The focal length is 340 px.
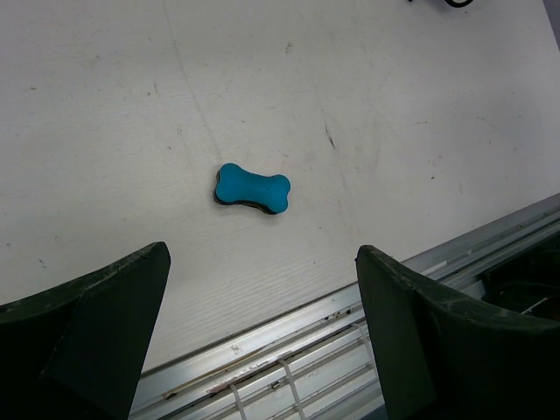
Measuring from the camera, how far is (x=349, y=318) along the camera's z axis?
378mm

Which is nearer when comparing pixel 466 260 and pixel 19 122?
pixel 19 122

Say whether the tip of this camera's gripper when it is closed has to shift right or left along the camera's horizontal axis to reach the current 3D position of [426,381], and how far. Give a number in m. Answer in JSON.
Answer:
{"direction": "right", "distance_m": 0.042}

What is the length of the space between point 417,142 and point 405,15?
0.573 feet

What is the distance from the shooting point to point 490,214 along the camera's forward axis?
1.527ft

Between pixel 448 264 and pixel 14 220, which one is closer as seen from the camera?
pixel 14 220

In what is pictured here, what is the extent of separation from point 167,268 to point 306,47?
0.334 m

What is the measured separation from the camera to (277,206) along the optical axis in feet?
1.104

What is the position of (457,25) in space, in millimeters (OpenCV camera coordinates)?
(263, -268, 485)

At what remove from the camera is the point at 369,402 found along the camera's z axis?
0.373 m

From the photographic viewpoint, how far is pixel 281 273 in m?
0.352

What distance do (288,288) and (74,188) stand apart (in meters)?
0.219

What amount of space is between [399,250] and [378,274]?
310mm

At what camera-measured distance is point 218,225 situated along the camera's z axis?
0.335 m

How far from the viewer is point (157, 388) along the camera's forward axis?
30.2 cm

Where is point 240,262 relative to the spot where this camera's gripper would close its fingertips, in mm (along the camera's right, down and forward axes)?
(-27, 32, 189)

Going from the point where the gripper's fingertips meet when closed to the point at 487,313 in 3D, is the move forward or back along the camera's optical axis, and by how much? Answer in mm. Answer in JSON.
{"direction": "back", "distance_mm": 76}

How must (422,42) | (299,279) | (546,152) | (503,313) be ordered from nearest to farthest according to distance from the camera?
(503,313) → (299,279) → (422,42) → (546,152)

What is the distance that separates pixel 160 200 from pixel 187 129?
2.94 inches

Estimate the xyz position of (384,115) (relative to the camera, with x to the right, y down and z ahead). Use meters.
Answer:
(0.137, -0.121, 0.421)

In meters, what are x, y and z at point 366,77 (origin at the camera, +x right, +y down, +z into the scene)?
(0.114, -0.166, 0.419)

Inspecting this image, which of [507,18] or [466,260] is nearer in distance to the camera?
[466,260]

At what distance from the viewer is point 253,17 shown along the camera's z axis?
1.229ft

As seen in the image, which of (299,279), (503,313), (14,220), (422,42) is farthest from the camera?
(422,42)

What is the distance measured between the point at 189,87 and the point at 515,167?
467mm

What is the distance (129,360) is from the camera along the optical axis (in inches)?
4.50

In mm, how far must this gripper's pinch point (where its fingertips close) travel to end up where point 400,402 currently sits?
76
